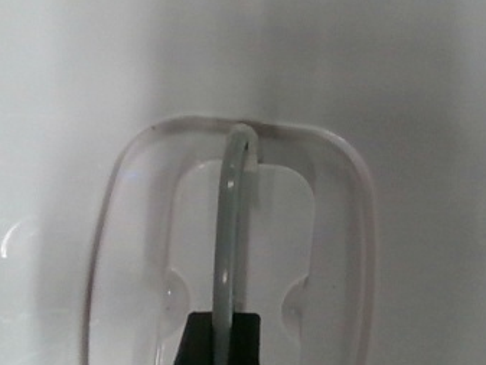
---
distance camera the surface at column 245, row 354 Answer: 140 mm.
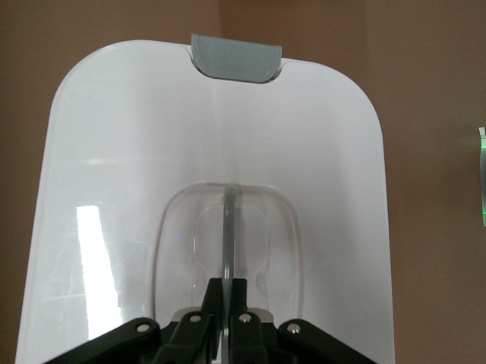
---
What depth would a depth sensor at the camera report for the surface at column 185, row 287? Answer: Somewhere near 186 mm.
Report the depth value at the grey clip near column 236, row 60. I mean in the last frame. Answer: I'd say 205 mm.
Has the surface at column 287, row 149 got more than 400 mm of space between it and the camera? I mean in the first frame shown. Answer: no
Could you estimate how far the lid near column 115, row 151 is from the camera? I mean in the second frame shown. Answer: Roughly 189 mm.
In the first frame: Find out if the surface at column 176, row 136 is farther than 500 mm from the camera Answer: no
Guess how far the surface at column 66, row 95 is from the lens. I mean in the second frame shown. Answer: Depth: 179 mm.
